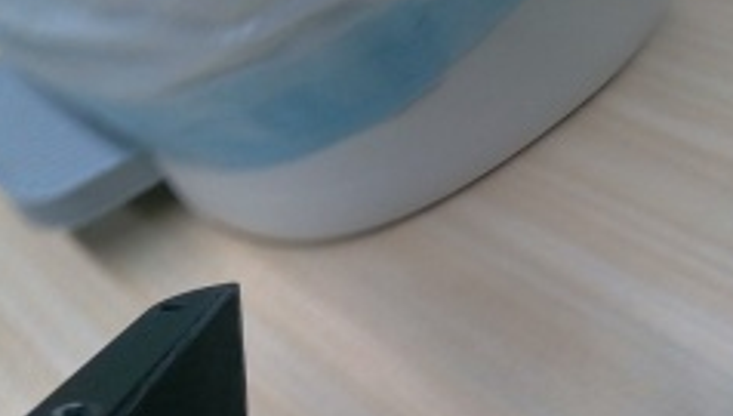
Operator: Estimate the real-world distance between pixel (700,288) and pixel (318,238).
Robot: approximately 9.5 cm
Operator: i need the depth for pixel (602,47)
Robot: approximately 20.3 cm
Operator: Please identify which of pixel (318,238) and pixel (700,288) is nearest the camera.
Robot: pixel (700,288)
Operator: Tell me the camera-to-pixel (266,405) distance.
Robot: approximately 14.8 cm
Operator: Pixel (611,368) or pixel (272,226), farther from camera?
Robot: pixel (272,226)
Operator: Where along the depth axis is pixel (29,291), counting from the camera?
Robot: approximately 18.0 cm
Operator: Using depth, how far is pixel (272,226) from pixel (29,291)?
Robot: approximately 6.6 cm
